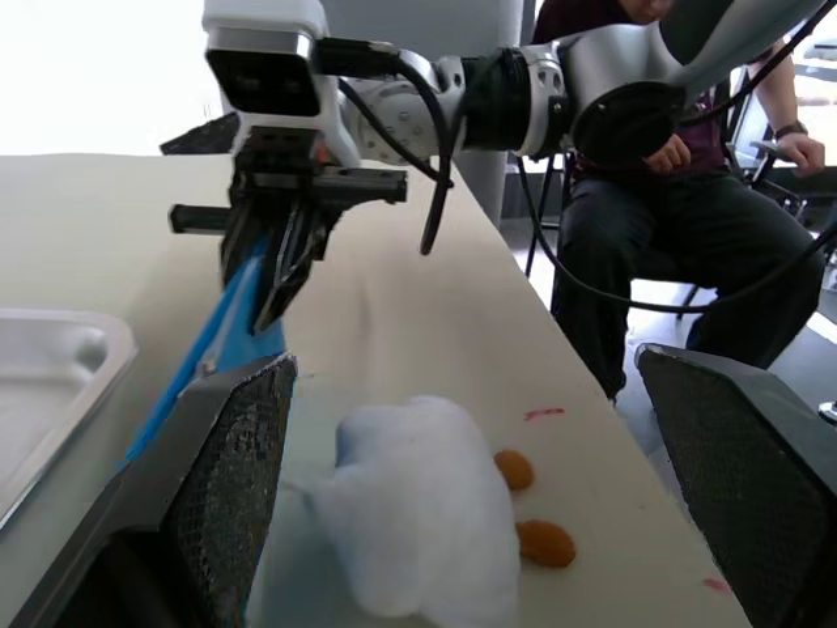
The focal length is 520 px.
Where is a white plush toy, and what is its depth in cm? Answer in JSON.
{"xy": [413, 506], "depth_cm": 15.5}
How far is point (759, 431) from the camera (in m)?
0.068
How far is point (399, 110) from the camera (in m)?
0.288
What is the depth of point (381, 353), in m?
0.300
